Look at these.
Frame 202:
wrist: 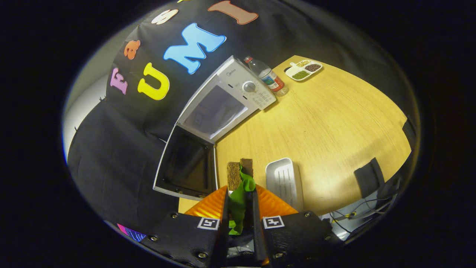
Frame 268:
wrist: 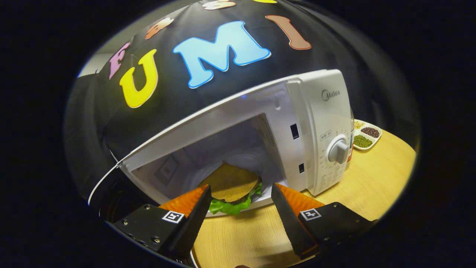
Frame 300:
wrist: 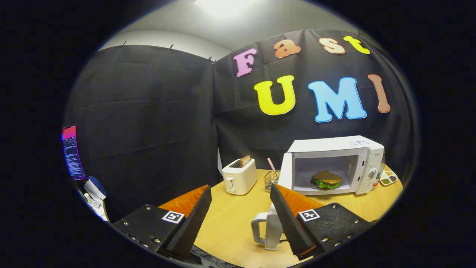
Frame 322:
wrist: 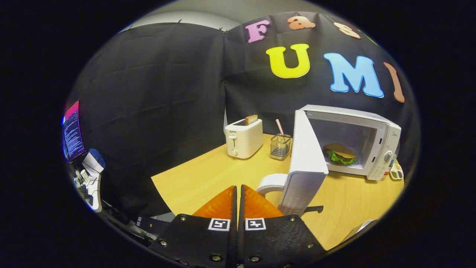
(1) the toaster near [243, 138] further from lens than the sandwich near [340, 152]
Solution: Yes.
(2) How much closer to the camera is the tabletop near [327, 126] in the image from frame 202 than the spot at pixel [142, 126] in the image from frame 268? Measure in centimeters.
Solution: 21.0
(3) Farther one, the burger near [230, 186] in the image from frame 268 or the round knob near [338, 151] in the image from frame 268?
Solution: burger
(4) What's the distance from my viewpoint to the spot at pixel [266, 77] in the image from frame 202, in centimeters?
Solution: 36.3
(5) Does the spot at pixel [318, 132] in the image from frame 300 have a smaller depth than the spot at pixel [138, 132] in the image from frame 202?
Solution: Yes.
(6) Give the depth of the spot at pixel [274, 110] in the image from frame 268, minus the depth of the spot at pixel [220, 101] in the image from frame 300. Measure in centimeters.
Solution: -93.4
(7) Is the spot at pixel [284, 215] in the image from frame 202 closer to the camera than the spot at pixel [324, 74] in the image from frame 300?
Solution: Yes.
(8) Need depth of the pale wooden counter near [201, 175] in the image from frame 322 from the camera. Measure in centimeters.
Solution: 44.2
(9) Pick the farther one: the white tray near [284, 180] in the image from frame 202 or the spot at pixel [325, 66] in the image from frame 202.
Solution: spot at pixel [325, 66] in the image from frame 202
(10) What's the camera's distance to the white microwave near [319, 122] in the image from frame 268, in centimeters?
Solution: 10.6
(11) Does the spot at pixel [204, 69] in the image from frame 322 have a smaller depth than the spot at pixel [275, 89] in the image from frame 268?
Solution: No.
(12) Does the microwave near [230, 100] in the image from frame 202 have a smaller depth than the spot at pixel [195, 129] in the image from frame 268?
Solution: No.
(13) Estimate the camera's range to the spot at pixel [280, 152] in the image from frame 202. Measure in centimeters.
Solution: 33.0
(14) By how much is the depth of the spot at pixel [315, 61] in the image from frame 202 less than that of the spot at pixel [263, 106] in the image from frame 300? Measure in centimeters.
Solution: 48.5
